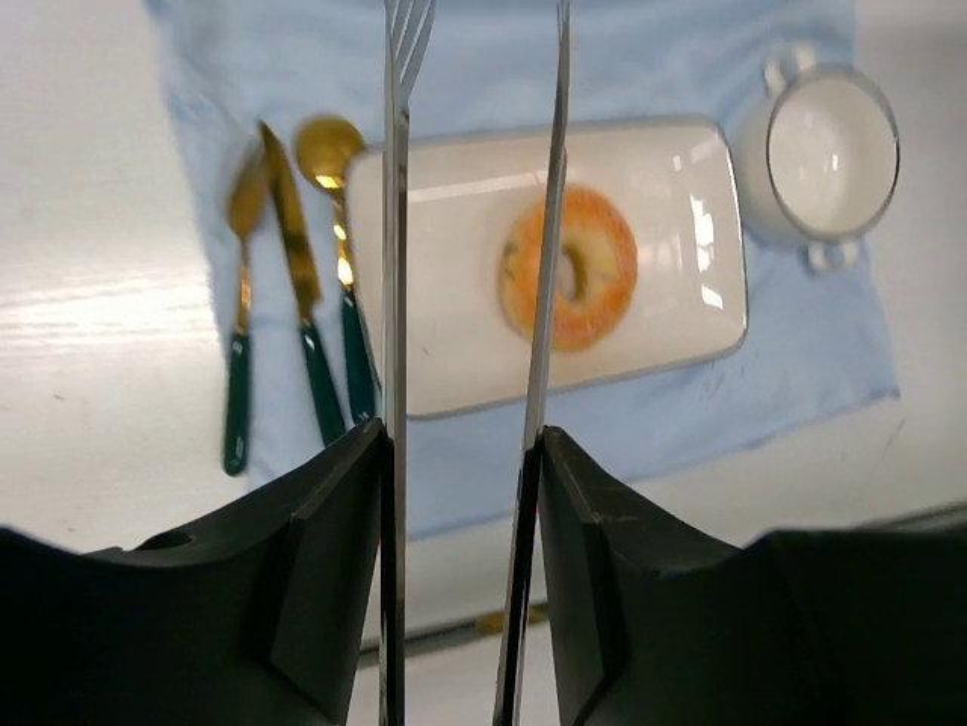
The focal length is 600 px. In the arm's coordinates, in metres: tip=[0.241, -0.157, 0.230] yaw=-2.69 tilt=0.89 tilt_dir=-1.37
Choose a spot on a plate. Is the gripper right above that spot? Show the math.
Plate: pixel (662, 170)
Going straight down, the gripper lands at: (371, 386)
Error right in the picture: about 0.184 m
Error up in the picture: about 0.139 m
Picture right, in the arm's axes = (cos(yaw), sin(yaw)) = (cos(-2.69), sin(-2.69)) = (-0.900, -0.436)
Picture up, in the arm's axes = (-sin(yaw), cos(yaw)) = (0.436, -0.900)
Move = error right * picture right + error up * picture up = 0.184 * (-0.900, -0.436) + 0.139 * (0.436, -0.900) = (-0.105, -0.205) m
Target = tip + move = (0.241, -0.157) + (-0.105, -0.205) = (0.136, -0.362) m
Length of the move = sqrt((-0.105)^2 + (-0.205)^2) = 0.230 m
Lined up (within 0.02 m)? 0.230 >= 0.02, so no
